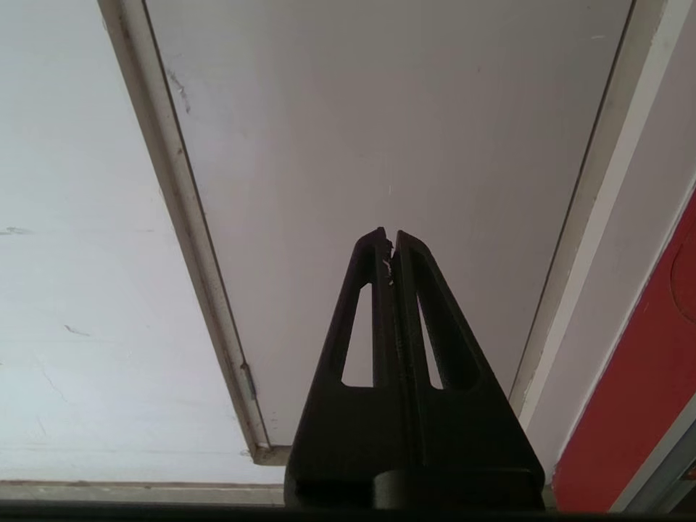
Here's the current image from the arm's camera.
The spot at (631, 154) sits 21.6 in from the camera.
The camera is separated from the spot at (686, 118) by 20.2 in.
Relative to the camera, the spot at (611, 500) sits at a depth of 30.1 in.
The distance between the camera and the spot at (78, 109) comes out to 21.3 in.
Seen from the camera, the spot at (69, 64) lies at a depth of 20.1 in.
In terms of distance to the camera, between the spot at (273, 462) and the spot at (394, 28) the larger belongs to the spot at (273, 462).
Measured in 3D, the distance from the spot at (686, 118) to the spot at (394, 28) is 13.2 in.
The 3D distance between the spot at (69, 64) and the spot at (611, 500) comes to 38.9 in.
